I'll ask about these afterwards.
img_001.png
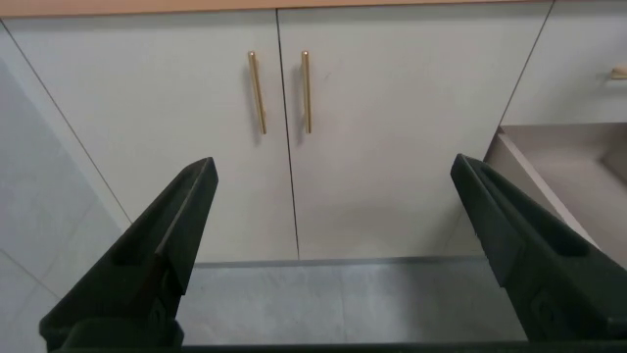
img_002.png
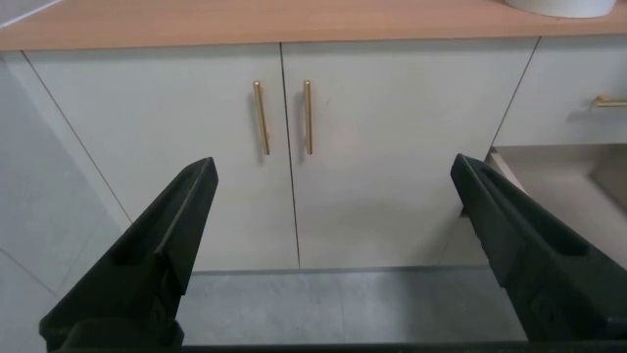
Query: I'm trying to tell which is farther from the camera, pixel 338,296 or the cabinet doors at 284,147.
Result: Pixel 338,296 is further away.
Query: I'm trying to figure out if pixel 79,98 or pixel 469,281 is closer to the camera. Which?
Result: Pretty sure it's pixel 79,98.
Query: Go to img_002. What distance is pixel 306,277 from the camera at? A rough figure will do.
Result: 1.04 metres, roughly.
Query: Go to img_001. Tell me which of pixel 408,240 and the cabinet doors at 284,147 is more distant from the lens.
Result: I think pixel 408,240.
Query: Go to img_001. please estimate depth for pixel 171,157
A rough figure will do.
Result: The camera is 0.63 metres from pixel 171,157.
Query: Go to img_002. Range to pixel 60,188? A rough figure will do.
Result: It's about 0.59 metres away.
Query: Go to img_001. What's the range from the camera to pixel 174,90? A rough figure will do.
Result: Looks like 0.53 metres.
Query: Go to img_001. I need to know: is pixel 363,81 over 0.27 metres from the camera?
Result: yes
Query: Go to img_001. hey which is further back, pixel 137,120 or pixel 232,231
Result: Pixel 232,231 lies farther out.
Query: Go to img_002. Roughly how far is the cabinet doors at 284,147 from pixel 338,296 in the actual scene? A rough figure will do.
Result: About 0.58 metres.
